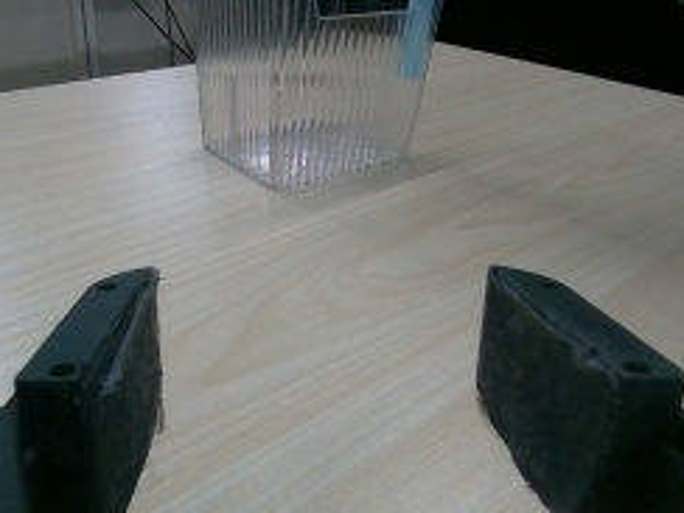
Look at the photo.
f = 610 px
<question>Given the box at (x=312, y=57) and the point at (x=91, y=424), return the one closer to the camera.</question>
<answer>The point at (x=91, y=424)</answer>
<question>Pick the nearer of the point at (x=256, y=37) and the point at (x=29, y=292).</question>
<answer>The point at (x=29, y=292)</answer>
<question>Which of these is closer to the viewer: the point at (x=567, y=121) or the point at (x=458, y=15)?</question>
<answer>The point at (x=567, y=121)</answer>
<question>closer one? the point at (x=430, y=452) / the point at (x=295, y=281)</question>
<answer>The point at (x=430, y=452)</answer>
